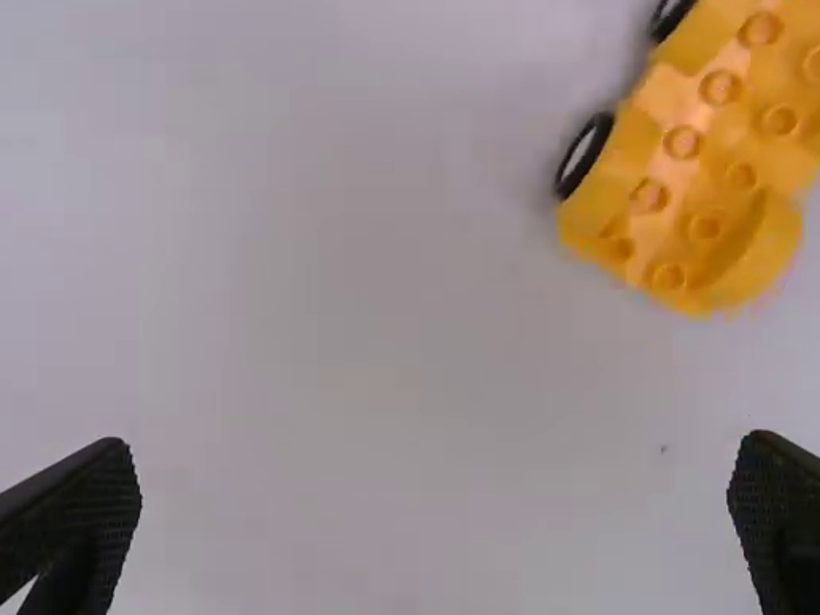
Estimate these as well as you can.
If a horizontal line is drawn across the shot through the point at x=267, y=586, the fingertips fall above it.
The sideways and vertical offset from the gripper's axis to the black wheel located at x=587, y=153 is 39 mm to the right and 24 mm up.
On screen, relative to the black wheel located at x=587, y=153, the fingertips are lower.
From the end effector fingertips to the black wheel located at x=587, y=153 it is 95 mm.
